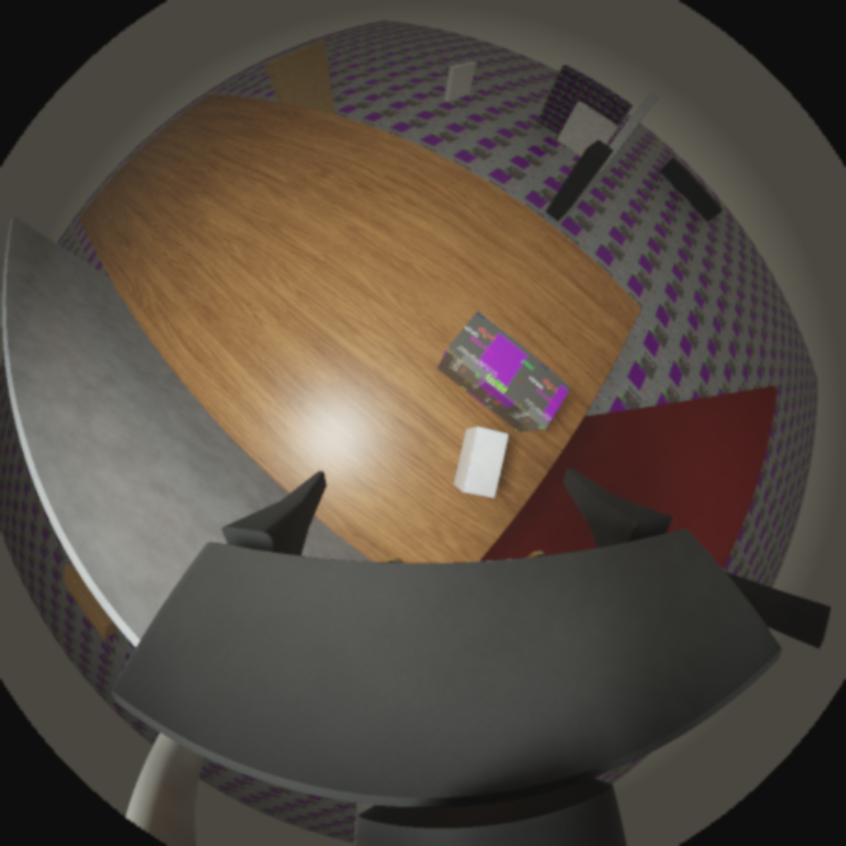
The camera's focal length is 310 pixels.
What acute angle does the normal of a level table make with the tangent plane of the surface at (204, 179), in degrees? 90
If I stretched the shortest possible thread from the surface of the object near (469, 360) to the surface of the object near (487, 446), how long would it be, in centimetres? 3
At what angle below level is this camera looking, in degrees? 85
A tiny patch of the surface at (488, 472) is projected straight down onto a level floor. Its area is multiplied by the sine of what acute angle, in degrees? 90
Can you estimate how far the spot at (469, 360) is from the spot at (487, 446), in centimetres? 12
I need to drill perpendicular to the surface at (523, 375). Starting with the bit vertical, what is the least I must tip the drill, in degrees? 0
